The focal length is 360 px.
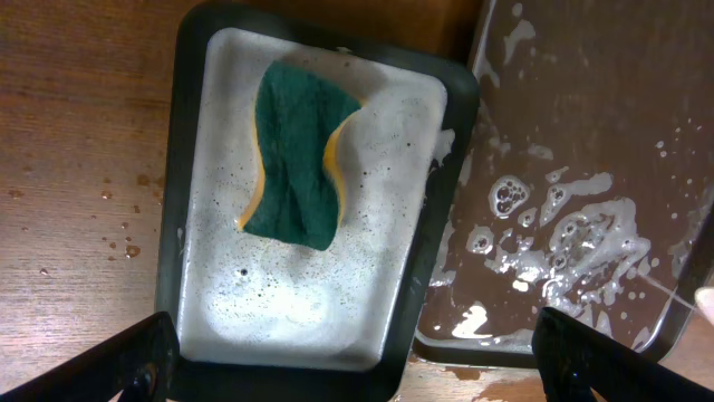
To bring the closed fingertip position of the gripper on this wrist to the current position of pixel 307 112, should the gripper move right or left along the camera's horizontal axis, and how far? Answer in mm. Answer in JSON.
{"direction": "left", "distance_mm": 32}

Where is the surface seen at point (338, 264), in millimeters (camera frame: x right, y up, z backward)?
(-16, -50, -294)

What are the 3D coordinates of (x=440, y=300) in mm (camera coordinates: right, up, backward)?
(73, -88, -322)

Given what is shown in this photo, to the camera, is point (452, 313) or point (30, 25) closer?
point (30, 25)

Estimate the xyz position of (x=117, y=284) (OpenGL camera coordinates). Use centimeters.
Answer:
(-18.2, -6.2, -27.2)

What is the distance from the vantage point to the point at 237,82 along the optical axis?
244mm

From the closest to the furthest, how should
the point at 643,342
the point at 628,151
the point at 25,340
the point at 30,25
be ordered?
the point at 30,25
the point at 25,340
the point at 628,151
the point at 643,342

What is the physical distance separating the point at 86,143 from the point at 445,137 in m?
0.25

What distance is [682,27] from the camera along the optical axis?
29.4 centimetres

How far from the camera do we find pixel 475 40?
270 mm

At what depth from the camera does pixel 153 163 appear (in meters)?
0.25

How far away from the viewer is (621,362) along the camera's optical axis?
0.07 m

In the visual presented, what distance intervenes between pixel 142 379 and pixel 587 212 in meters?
0.35

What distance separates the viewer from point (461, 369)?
0.35 m

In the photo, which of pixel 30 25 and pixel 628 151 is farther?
pixel 628 151

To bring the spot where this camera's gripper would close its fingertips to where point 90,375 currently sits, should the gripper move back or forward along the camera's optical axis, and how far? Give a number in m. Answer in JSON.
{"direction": "back", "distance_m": 0.030}

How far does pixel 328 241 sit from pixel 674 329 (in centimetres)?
39.2

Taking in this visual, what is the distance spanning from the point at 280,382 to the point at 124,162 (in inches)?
8.25

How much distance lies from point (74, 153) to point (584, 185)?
1.309 ft

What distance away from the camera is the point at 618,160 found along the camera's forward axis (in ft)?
1.04

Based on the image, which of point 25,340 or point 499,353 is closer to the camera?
point 25,340

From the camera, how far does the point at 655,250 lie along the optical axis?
0.35 m

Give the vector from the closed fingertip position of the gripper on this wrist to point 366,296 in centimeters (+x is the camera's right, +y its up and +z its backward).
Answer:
(0.8, -4.6, -21.0)

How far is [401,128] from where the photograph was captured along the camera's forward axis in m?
0.27

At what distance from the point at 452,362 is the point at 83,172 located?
339 millimetres

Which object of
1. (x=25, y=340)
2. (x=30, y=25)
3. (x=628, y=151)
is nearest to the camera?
(x=30, y=25)

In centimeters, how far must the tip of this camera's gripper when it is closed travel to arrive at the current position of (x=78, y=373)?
5.8
